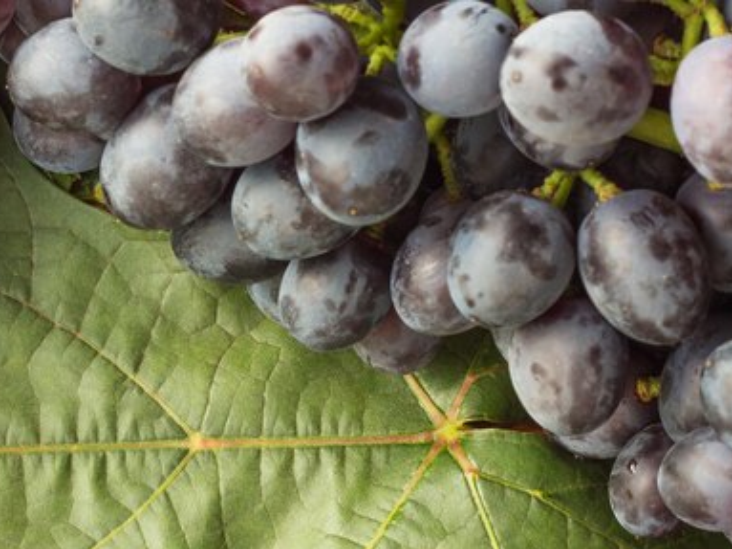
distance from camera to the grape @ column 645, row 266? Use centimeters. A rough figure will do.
28
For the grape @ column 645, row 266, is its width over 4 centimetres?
nope
